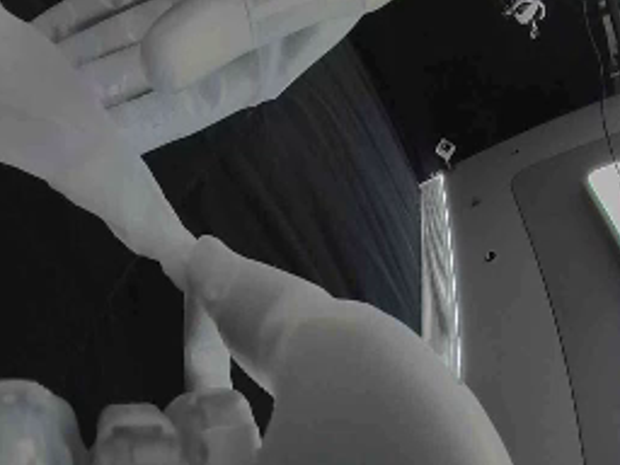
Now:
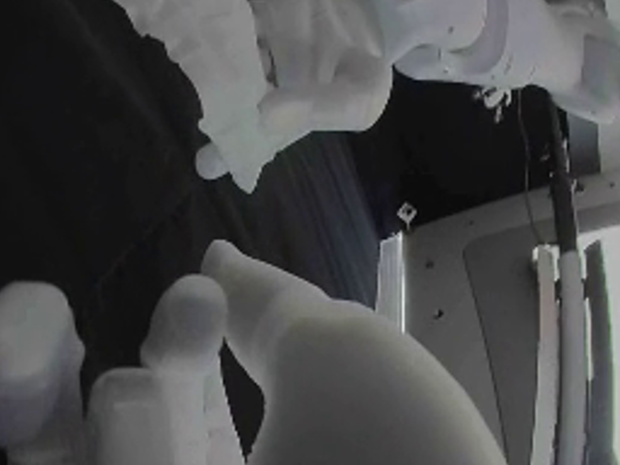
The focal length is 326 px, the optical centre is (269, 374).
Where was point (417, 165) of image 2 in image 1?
[451, 97]
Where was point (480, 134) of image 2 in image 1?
[515, 54]
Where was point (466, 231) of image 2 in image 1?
[511, 161]
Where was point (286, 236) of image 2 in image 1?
[320, 197]
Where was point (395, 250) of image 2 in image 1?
[437, 192]
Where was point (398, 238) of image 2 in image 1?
[438, 179]
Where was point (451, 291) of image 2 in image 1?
[502, 230]
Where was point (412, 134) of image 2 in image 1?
[442, 64]
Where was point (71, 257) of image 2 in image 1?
[72, 280]
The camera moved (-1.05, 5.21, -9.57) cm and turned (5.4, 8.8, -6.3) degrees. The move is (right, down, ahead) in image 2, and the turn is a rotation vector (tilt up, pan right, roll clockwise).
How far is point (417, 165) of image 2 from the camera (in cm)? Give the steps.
In image 1: (451, 97)
Lens distortion: too large to triangulate
Estimated depth ≈ 241.3 cm
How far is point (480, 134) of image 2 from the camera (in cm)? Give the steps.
In image 1: (515, 54)
Lens distortion: too large to triangulate
Estimated depth ≈ 204.0 cm
